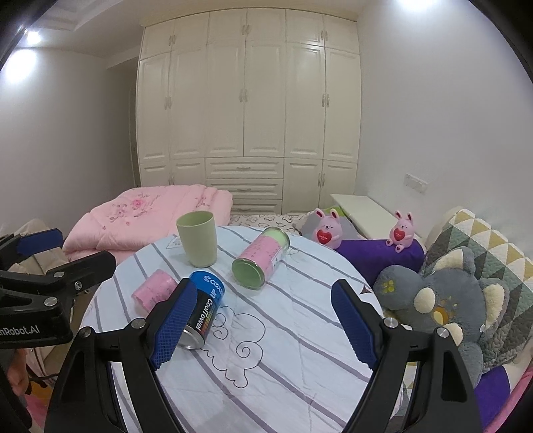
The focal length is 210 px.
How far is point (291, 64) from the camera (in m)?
1.50
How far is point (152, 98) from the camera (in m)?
1.60
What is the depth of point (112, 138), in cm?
235.4
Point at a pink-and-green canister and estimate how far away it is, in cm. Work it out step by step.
Position in the image: (261, 261)
Edges: (249, 245), (273, 269)
Apparent size = √((273 - 249)² + (269 - 245)²) = 34 px
Physical size ≈ 6.0 cm
Depth = focal length · physical size / apparent size = 210 · 6.0 / 34 = 37.1 cm
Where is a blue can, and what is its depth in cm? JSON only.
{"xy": [202, 308], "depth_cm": 24.9}
